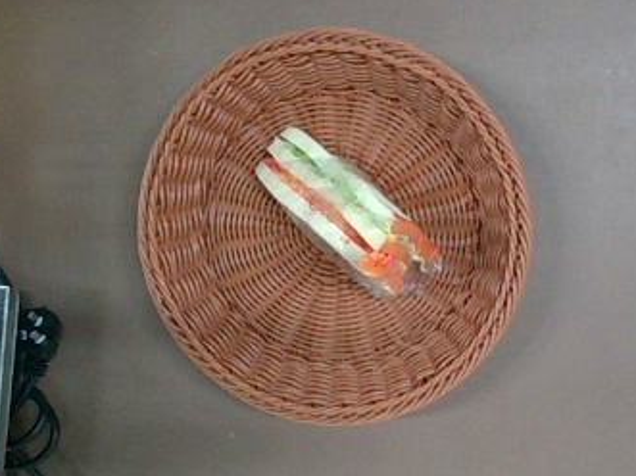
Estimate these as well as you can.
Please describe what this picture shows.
The picture shows a wrapped sandwich lying in a round, brown woven basket on a plain greyish-brown surface, with a black cable and plug at the left edge.
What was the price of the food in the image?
The price cannot be determined from the photo.
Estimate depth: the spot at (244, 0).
61.6 centimetres.
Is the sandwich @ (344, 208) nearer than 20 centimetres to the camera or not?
No.
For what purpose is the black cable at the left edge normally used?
It is normally used to supply electrical power to a device.
